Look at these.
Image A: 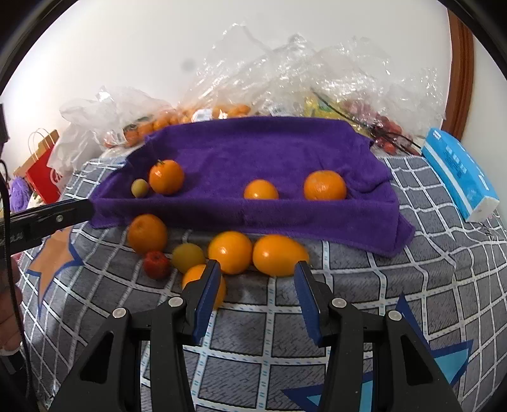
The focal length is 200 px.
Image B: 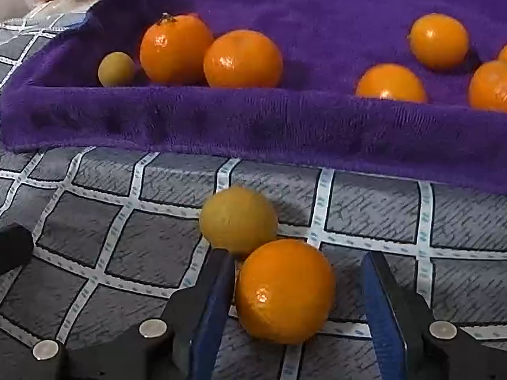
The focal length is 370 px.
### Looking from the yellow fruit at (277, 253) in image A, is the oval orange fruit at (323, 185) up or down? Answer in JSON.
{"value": "up"}

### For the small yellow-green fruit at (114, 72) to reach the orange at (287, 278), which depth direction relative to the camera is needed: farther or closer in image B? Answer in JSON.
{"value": "closer"}

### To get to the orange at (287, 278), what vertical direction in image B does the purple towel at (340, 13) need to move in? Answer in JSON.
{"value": "down"}

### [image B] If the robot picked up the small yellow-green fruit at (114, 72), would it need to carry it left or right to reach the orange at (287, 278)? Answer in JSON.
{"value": "right"}

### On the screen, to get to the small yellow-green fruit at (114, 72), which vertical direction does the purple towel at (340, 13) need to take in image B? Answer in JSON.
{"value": "down"}

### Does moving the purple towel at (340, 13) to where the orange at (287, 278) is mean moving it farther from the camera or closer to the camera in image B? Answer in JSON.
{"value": "closer"}

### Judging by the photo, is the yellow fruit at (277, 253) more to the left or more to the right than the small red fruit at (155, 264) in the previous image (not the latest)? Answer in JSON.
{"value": "right"}

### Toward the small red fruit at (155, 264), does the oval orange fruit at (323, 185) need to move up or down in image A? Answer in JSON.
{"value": "down"}

